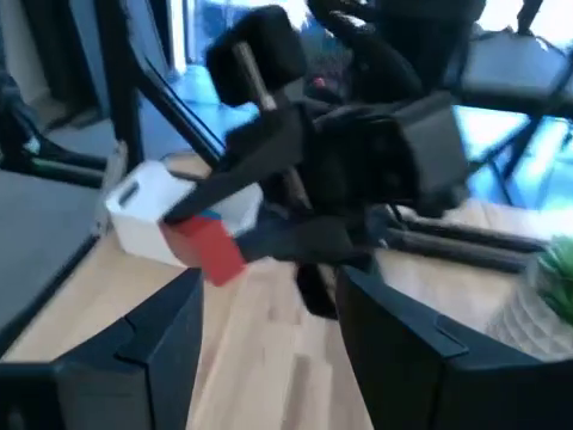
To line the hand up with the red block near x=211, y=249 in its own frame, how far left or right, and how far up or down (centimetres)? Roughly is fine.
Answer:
Shift 2 cm left and 2 cm down.
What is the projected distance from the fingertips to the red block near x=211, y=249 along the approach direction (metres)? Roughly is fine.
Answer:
Around 0.07 m to go.
